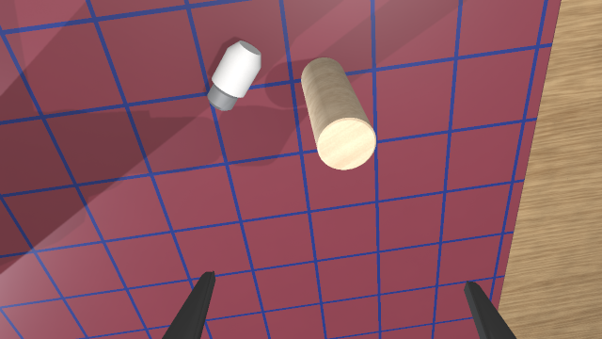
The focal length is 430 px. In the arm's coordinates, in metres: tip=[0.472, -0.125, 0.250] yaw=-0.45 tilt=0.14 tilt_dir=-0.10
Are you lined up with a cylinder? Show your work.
Cylinder: at (337, 116)
Spot straight below the gripper: (299, 95)
Offset right in the image ≈ 0.010 m
Offset up in the image ≈ 0.025 m (measured parallel to the ground, though from here the point appears below the landing spot)
Image right, in the arm's axes = (cos(yaw), sin(yaw)) = (cos(-0.45), sin(-0.45)) = (0.900, -0.435)
Image up, in the arm's axes = (-sin(yaw), cos(yaw)) = (0.435, 0.900)
Move = offset right · image right + offset up · image up = 0.010 · (0.900, -0.435) + 0.025 · (0.435, 0.900) = (0.020, 0.018) m
Target = tip + move = (0.472, -0.125) + (0.020, 0.018) = (0.492, -0.107) m
Length of the move = √(0.020² + 0.018²) = 0.027 m
Lined up (within 0.02 m)? 0.027 ≥ 0.02, so no
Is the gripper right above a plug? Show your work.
Plug: at (234, 75)
Spot straight below the gripper: (299, 95)
Offset right in the image ≈ -0.040 m
Offset up in the image ≈ 0.023 m
Image right, in the arm's axes = (cos(yaw), sin(yaw)) = (cos(-0.45), sin(-0.45)) = (0.900, -0.435)
Image up, in the arm's axes = (-sin(yaw), cos(yaw)) = (0.435, 0.900)
Move = offset right · image right + offset up · image up = -0.040 · (0.900, -0.435) + 0.023 · (0.435, 0.900) = (-0.026, 0.038) m
Target = tip + move = (0.472, -0.125) + (-0.026, 0.038) = (0.446, -0.087) m
Length of the move = √((-0.026)² + 0.038²) = 0.046 m
Lined up (within 0.02 m)? 0.046 ≥ 0.02, so no
